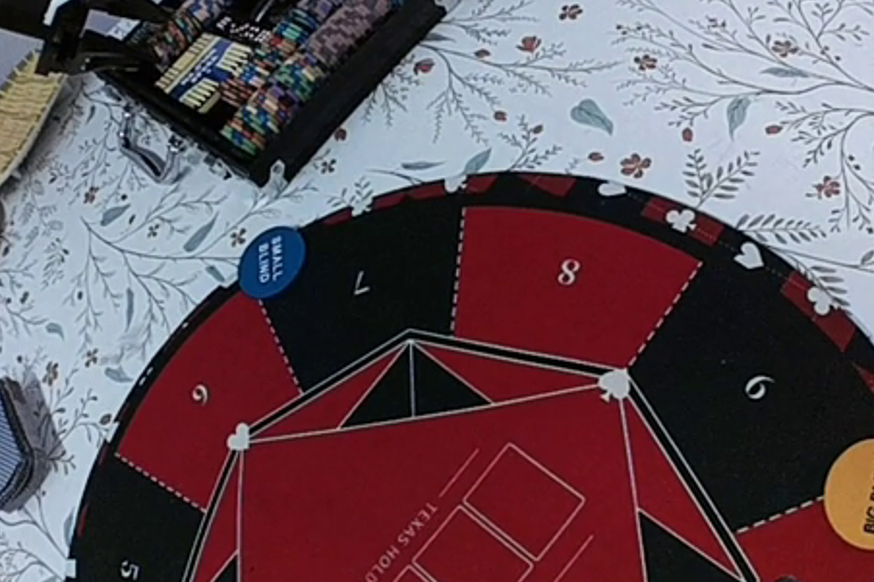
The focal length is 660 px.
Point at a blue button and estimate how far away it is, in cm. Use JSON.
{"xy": [273, 261], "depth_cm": 39.4}
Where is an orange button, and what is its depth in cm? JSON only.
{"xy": [871, 494], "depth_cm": 24.0}
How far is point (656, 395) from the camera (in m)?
0.29
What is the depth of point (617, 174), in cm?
35.4
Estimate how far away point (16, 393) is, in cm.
41.6
